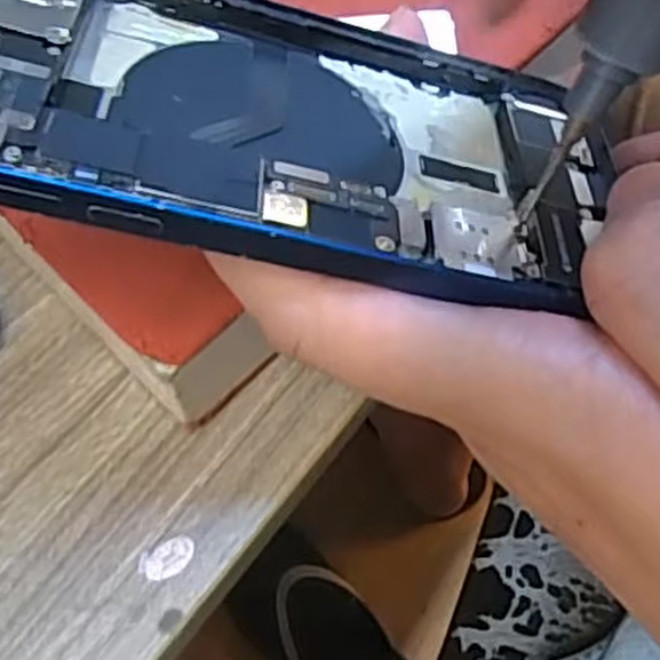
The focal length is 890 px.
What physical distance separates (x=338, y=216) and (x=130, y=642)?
0.112m

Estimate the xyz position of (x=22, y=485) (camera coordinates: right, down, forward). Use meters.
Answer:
(-0.072, 0.036, 0.217)

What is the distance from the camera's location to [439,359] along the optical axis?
5.66 inches

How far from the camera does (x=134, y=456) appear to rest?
0.721 ft

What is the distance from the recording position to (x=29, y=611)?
8.11 inches

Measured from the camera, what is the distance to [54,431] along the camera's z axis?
0.731 feet

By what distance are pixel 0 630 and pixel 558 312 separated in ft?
0.464

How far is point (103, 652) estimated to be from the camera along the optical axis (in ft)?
0.663

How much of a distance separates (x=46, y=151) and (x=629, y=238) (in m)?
0.090

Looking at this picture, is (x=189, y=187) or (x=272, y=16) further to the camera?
(x=272, y=16)

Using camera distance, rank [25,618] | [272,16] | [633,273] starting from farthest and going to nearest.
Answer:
[25,618] > [272,16] > [633,273]

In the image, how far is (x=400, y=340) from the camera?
0.474 feet

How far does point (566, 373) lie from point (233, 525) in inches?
4.04

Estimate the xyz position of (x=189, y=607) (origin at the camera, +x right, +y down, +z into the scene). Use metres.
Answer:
(-0.031, 0.062, 0.206)

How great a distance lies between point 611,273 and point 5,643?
0.154m

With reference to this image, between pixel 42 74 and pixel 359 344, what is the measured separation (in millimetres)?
69

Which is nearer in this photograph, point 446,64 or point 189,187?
point 189,187

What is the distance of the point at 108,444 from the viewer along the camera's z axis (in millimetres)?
221

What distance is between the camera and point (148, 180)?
0.138m

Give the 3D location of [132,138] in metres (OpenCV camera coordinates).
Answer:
(-0.032, -0.031, 0.143)

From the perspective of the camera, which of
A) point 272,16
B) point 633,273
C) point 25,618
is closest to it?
point 633,273

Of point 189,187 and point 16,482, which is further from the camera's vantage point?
point 16,482

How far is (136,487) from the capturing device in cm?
21.7
